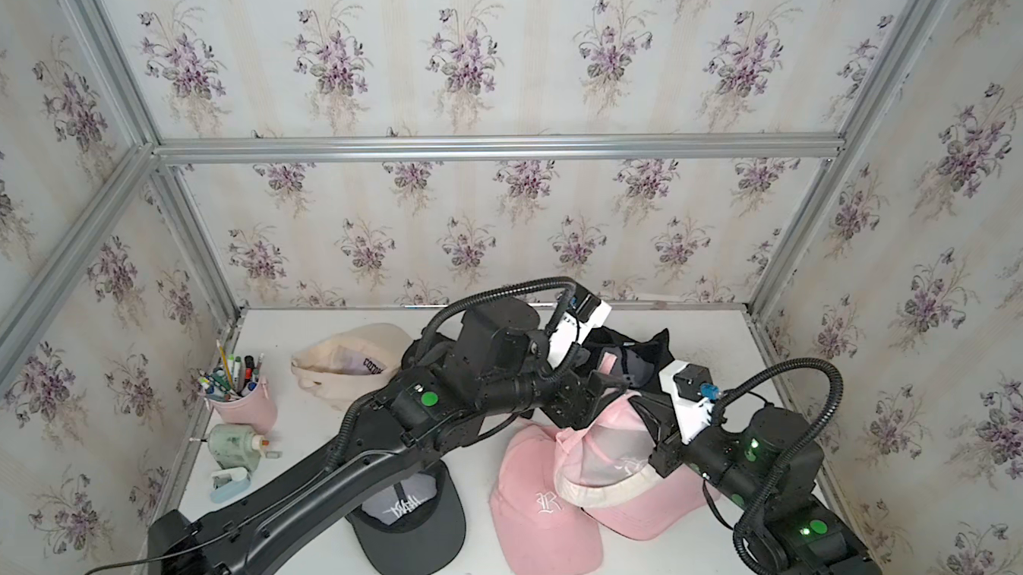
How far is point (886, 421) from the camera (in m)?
0.923
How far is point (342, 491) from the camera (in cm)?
45.7
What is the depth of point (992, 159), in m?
0.736
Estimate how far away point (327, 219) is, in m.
1.119
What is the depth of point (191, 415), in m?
1.118
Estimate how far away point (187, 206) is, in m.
1.044
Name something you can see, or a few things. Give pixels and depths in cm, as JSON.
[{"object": "green tape dispenser", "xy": [235, 447], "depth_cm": 92.5}, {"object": "pink pen cup", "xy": [235, 388], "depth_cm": 99.0}]
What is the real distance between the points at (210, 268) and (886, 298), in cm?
125.7
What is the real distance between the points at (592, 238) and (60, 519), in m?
1.031
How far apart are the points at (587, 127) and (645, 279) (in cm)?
39.9
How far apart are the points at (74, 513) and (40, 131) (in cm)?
53.3
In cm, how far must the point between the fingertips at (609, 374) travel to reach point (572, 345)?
5.6
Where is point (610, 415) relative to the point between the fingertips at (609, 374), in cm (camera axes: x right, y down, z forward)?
1.9, 5.8, 7.8
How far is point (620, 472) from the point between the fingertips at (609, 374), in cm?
20.5
